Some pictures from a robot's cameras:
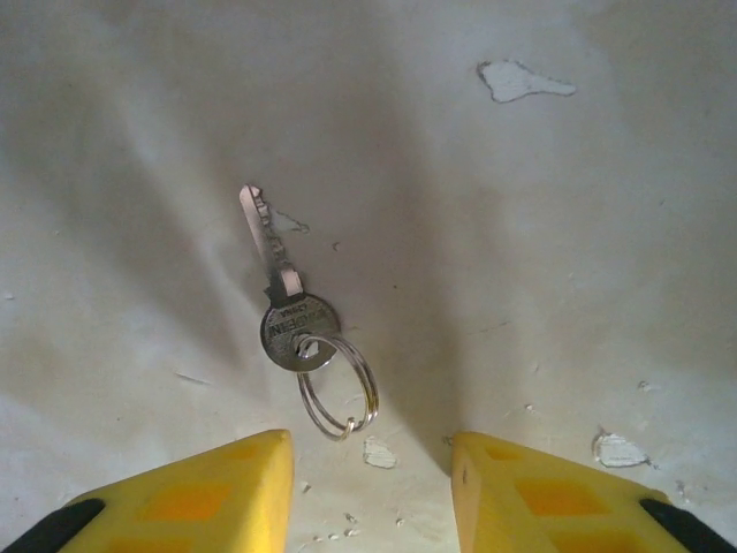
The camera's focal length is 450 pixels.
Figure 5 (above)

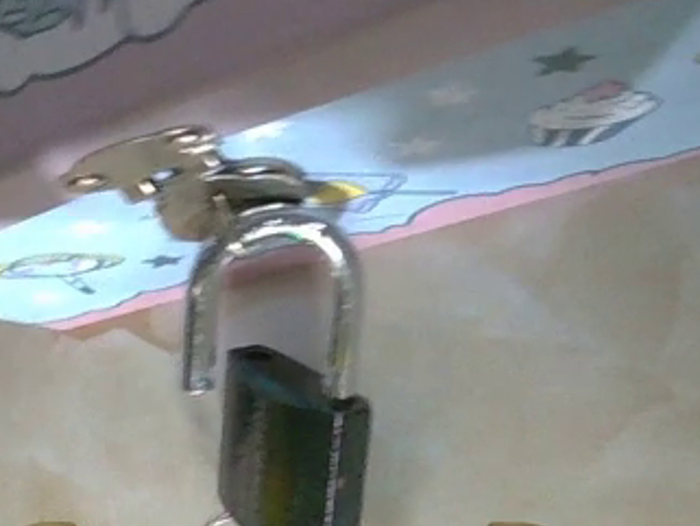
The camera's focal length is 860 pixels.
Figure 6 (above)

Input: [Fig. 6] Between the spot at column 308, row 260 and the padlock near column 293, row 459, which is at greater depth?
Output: The spot at column 308, row 260.
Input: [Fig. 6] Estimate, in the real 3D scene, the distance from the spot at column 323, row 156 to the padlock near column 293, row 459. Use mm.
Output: 50 millimetres.
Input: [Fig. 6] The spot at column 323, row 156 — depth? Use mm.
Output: 117 millimetres.
